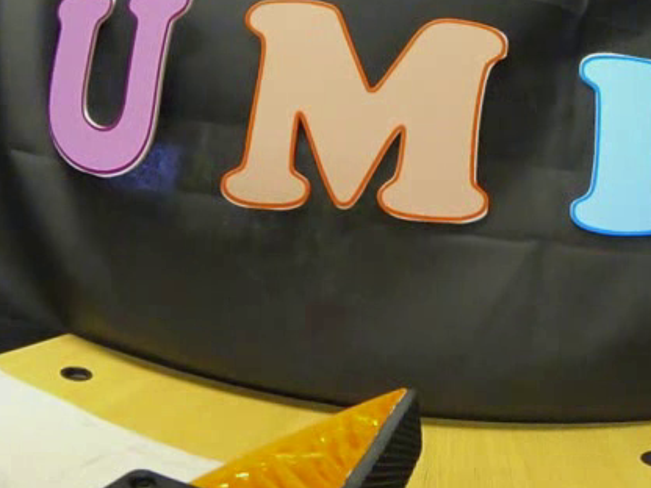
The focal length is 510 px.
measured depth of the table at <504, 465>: 54.6 cm
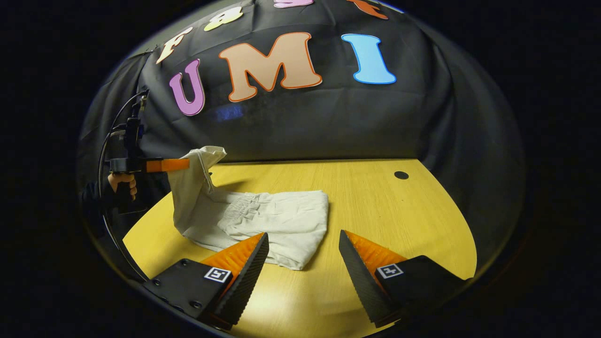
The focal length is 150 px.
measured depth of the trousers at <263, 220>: 33.4 cm
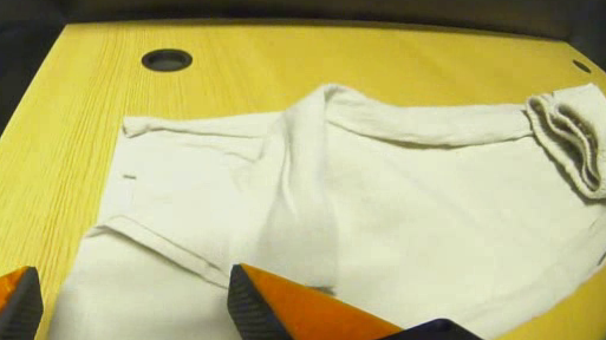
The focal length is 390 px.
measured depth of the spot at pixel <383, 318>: 17.3 cm
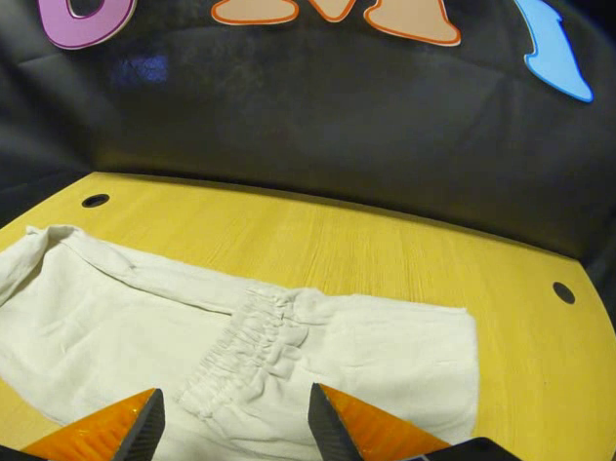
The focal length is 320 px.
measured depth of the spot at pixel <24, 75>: 37.1 cm
